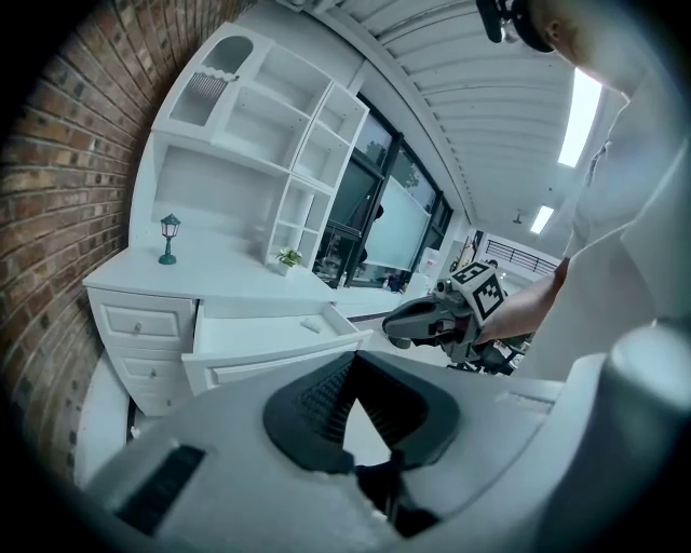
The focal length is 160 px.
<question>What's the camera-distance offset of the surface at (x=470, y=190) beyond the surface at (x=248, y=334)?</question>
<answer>Approx. 2.24 m.</answer>
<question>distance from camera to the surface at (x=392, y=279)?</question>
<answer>Approx. 2.94 m.</answer>
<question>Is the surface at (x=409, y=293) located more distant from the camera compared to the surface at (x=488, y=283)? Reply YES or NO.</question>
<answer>YES.</answer>
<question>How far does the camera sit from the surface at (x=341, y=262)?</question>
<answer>Approx. 2.09 m.</answer>
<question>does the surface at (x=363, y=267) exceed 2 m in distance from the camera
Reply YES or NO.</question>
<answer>YES.</answer>
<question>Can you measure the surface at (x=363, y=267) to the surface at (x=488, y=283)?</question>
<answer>Approx. 2.18 m.</answer>
